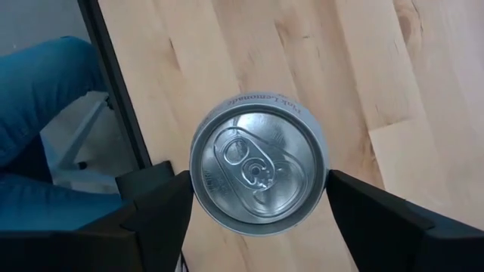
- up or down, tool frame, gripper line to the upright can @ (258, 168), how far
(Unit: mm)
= up by 10
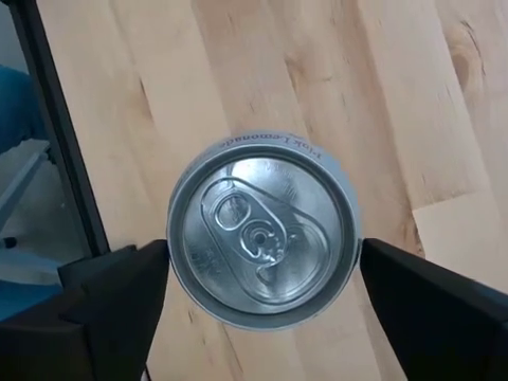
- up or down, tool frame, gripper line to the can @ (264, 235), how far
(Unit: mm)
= up by 9
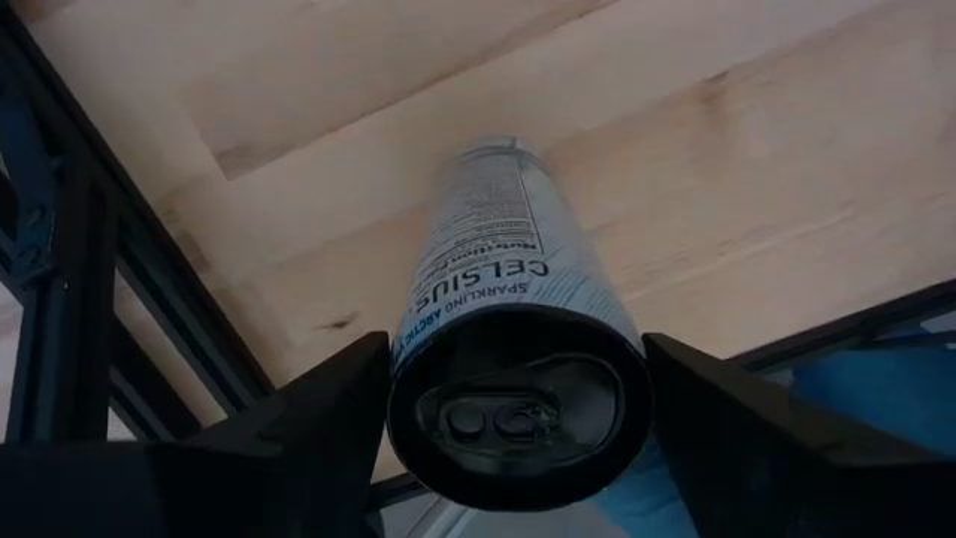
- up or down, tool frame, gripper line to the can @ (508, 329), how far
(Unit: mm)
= up by 12
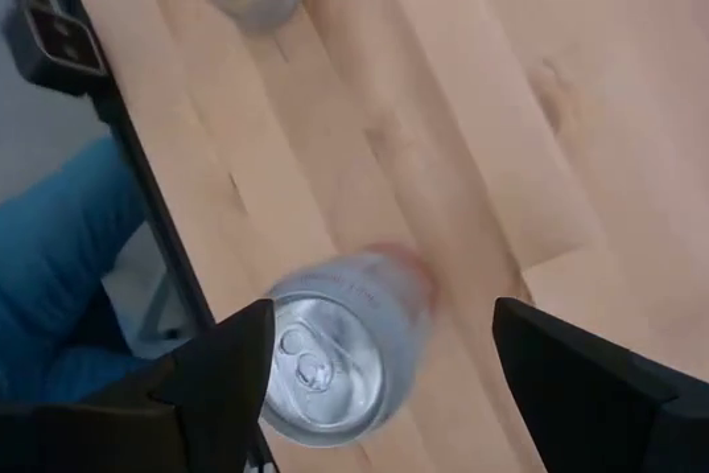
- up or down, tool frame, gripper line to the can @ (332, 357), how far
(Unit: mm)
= down by 33
